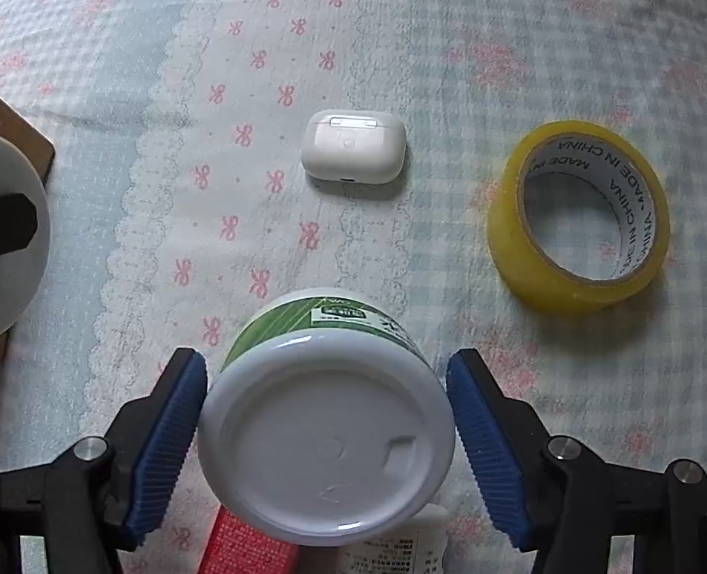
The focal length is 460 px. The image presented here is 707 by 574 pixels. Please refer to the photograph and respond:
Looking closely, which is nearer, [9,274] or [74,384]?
[9,274]

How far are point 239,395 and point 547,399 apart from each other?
173 mm

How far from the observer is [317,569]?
19.8 centimetres

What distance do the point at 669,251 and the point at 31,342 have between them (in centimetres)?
40.0

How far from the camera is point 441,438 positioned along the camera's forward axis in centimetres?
9.8

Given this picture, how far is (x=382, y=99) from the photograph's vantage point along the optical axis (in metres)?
0.26

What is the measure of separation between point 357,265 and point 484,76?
0.14 m

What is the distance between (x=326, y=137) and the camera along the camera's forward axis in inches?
9.42

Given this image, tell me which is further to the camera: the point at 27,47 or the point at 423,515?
the point at 27,47

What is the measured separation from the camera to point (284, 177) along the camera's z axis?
253 millimetres

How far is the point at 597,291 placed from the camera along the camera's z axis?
18.4 centimetres

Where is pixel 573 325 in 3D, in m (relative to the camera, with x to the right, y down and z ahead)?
(0.114, 0.022, 0.217)

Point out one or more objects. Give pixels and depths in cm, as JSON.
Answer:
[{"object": "yellow tape roll", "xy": [579, 217], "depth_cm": 23.1}, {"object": "small red box", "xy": [242, 566], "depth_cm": 17.1}, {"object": "white earbud case", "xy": [354, 144], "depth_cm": 23.6}, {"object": "green label", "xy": [327, 436], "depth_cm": 9.5}]

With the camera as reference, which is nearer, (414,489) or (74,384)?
(414,489)

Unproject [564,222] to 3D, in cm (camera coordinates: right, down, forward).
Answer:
(11.7, -3.3, 23.0)

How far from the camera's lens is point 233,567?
171mm

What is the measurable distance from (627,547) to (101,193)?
38.5 centimetres

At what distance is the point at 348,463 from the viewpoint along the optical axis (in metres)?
0.10
